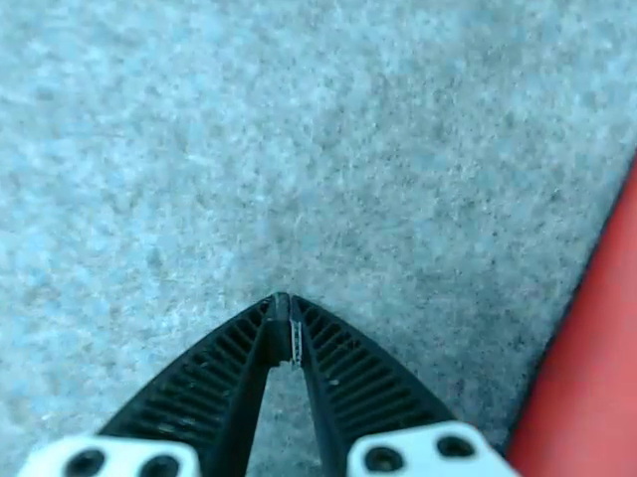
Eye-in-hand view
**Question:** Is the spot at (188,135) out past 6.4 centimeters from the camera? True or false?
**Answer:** true

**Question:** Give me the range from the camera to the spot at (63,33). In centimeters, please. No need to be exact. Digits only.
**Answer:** 11

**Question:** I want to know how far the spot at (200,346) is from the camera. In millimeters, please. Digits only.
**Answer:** 105

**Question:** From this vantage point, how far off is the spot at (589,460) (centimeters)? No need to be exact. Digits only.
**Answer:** 12

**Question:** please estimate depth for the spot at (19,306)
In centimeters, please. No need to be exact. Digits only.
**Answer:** 12

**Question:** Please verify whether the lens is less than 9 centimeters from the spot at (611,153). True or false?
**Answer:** false

